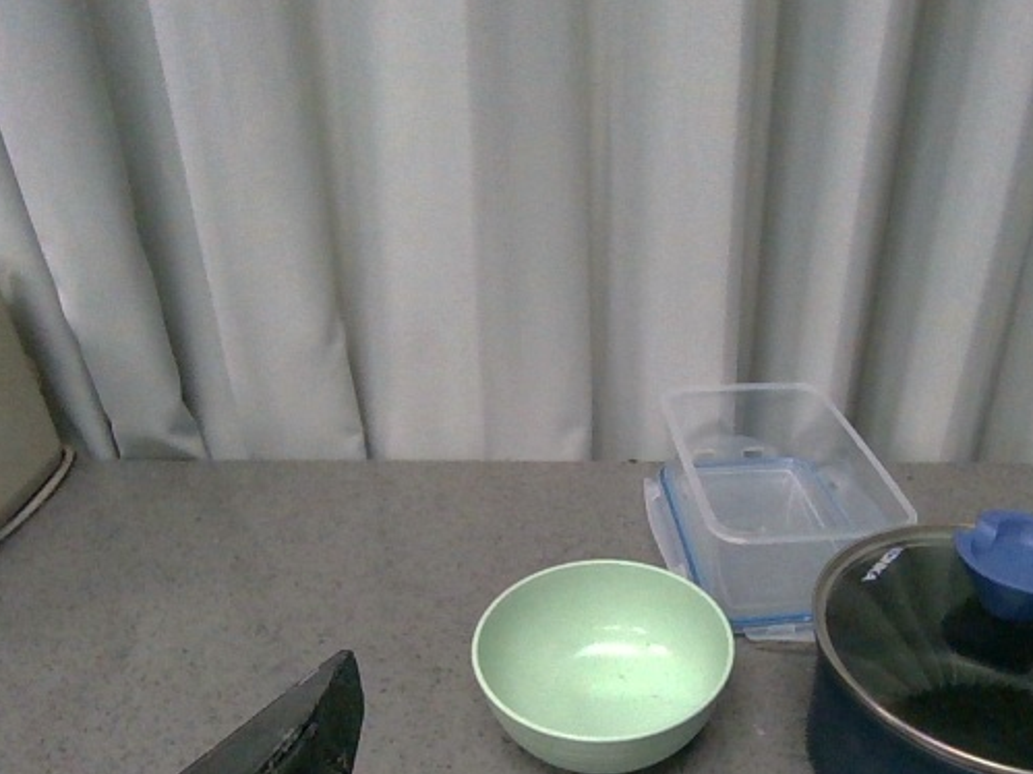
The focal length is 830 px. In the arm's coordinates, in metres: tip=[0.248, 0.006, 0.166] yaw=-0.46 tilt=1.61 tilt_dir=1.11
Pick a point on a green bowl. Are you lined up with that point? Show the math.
Green bowl: pixel (601, 665)
Where the gripper would land if lowered straight down: below the picture
Gap right in the picture ~ -0.023 m
Gap up in the picture ~ 0.301 m
Picture right, in the arm's axes = (cos(yaw), sin(yaw)) = (cos(-0.46), sin(-0.46)) = (0.896, -0.444)
Picture up, in the arm's axes = (-sin(yaw), cos(yaw)) = (0.444, 0.896)
Move = gap right * picture right + gap up * picture up = -0.023 * (0.896, -0.444) + 0.301 * (0.444, 0.896) = (0.113, 0.280) m
Goal = tip + move = (0.248, 0.006) + (0.113, 0.280) = (0.361, 0.286) m
Length of the move = sqrt(0.113**2 + 0.280**2) = 0.302 m
Lined up (within 0.02 m)? 0.302 >= 0.02, so no
